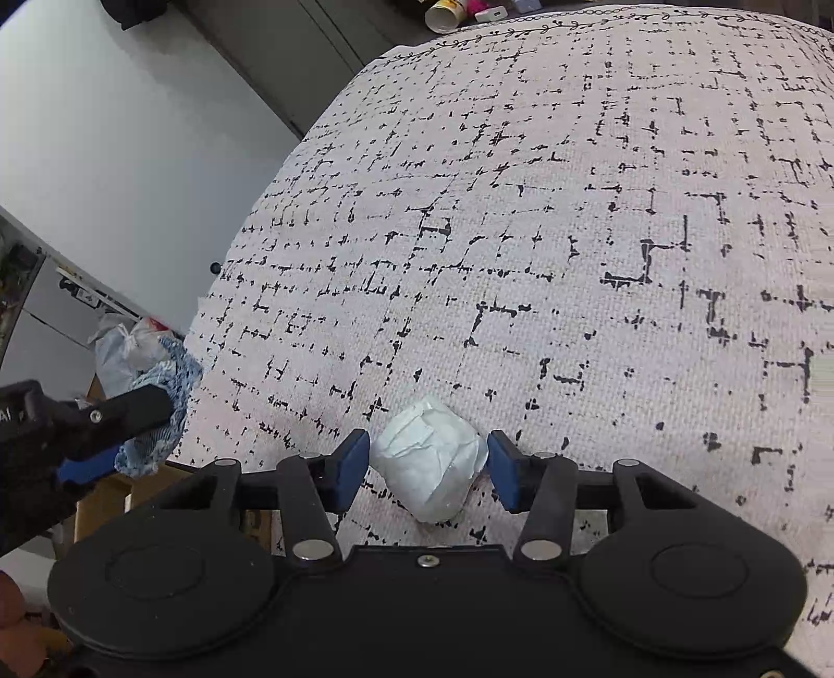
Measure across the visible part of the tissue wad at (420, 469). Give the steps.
Real size ≈ 3.9 cm
Opposite edges: (399, 501), (458, 415)
Size in pixels = √((458 − 399)² + (501 − 415)²) = 104 px
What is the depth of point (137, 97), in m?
0.79
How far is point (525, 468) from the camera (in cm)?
9.8
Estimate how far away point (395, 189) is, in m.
0.28
